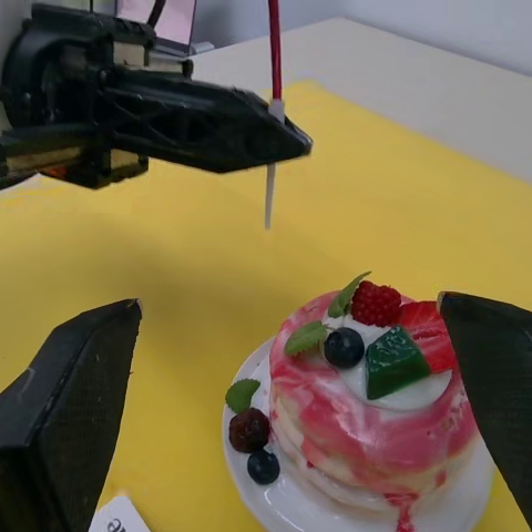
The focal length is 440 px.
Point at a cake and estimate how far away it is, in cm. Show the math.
Location: (374, 429)
Endpoints: (269, 355), (476, 440)
Apparent span = √((476 - 269)² + (440 - 355)²) = 224 px
Real span ≈ 8.1 cm
Depth = focal length · real span / apparent span = 440 · 8.1 / 224 = 15.9 cm
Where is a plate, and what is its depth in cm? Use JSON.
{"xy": [285, 504], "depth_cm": 18.2}
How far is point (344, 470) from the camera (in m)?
0.156
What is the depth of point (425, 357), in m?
0.147
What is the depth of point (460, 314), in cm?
9.4
